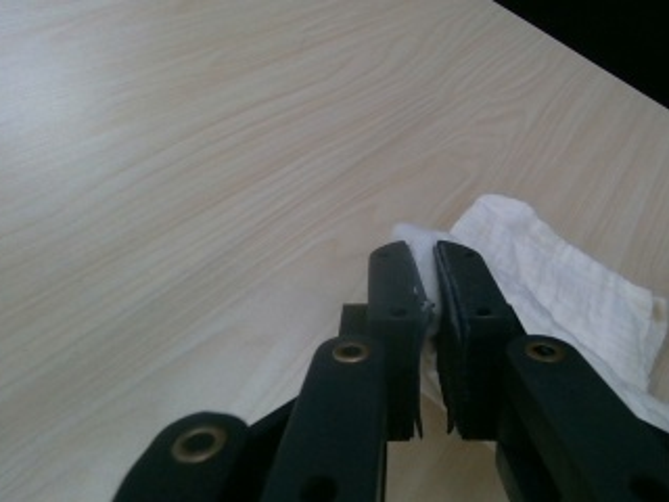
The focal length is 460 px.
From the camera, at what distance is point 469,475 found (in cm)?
19.9

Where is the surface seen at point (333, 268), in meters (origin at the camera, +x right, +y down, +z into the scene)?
(0.000, 0.010, 0.251)

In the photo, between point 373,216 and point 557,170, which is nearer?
point 373,216

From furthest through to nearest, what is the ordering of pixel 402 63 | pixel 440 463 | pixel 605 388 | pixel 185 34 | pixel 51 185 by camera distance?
1. pixel 402 63
2. pixel 185 34
3. pixel 51 185
4. pixel 440 463
5. pixel 605 388

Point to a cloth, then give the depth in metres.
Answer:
(565, 293), 0.247 metres

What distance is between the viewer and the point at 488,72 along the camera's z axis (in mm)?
428

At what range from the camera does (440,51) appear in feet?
1.411

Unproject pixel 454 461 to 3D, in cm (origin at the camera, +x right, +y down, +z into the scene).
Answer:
(5.5, 9.6, 20.1)

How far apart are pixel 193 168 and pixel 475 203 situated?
17.7 cm

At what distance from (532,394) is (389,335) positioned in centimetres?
2.5

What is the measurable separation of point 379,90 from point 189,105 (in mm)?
148

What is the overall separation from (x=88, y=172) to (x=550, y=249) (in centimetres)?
26.8

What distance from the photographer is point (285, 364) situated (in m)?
0.213

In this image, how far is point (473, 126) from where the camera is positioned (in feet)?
1.196

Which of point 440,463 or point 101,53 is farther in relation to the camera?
point 101,53

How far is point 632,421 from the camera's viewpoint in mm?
52

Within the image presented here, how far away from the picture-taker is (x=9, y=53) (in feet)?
0.974

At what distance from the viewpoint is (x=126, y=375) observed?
19.8 cm
